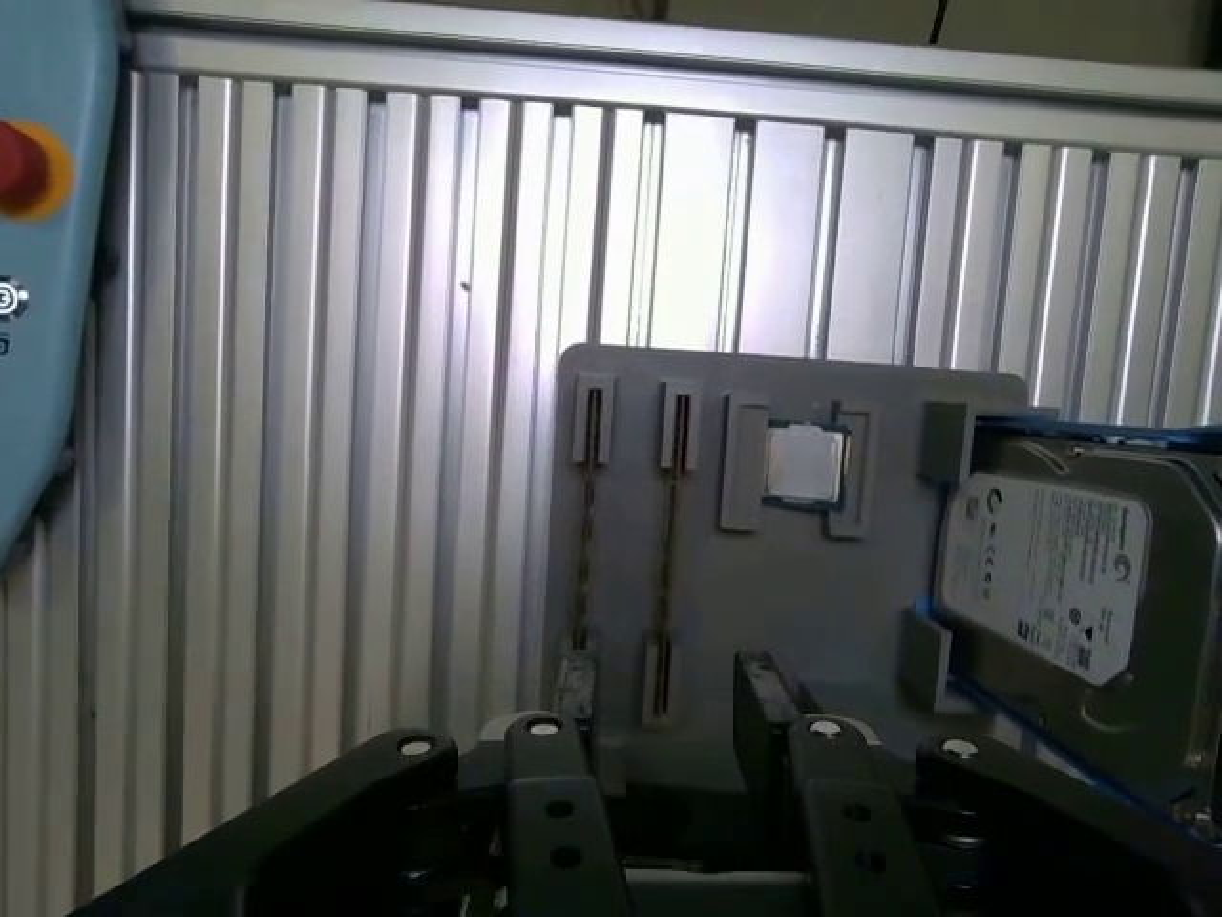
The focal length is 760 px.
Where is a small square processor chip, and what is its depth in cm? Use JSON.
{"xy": [802, 467], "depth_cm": 32.1}
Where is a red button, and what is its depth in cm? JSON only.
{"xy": [29, 174], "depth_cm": 27.5}
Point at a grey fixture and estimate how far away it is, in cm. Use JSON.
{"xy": [860, 610], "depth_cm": 33.6}
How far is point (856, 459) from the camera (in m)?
0.321
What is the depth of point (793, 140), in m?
0.324
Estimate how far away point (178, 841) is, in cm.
35.0
